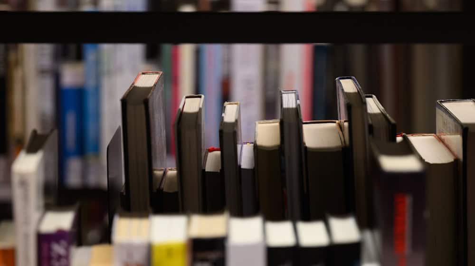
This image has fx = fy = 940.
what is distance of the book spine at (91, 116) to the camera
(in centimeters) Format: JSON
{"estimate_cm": 188}
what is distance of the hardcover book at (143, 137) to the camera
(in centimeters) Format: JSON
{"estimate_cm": 119}
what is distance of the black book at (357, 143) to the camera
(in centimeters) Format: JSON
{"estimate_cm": 119}
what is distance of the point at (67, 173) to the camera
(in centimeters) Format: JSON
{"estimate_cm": 191}
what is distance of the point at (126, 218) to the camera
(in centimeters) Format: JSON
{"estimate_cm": 111}
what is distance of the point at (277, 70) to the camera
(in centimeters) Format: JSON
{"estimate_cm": 185}
